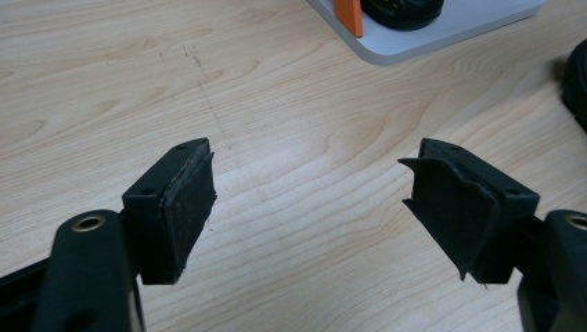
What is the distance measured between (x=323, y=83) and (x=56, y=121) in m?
0.203

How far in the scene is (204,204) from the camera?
0.101 m

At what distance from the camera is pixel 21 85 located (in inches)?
9.06

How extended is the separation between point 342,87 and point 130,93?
169 millimetres

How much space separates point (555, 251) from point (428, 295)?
0.402ft

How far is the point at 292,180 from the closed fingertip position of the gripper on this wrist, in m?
0.096

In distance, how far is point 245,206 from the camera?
0.190m

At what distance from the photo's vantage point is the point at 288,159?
0.692 ft

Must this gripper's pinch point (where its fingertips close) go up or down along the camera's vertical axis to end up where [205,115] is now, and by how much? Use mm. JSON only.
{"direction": "up", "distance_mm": 34}

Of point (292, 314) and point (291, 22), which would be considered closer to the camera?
point (292, 314)

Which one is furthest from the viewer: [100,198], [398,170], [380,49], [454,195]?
[380,49]

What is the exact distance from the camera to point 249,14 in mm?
298

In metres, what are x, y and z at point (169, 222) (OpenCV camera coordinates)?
(-0.031, 0.014, 0.074)

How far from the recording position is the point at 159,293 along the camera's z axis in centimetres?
16.0

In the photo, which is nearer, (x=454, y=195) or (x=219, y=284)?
(x=454, y=195)

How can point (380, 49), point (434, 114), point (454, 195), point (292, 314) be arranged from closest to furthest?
point (454, 195)
point (292, 314)
point (434, 114)
point (380, 49)

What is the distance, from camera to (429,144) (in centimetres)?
10.0

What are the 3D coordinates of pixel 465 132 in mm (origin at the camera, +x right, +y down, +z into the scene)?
(136, -27, 236)

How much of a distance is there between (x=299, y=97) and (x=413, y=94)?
9.7cm

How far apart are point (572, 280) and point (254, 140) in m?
0.186

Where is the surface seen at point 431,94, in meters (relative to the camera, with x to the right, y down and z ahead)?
(0.117, -0.061, 0.256)

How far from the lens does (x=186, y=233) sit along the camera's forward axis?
85 millimetres

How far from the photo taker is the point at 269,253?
176mm

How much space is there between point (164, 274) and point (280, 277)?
0.331 feet

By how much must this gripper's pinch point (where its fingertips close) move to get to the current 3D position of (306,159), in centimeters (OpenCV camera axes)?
(0.4, 0.0, 10.4)

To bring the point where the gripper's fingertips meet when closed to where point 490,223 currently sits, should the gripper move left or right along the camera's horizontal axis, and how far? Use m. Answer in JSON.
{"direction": "right", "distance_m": 0.044}
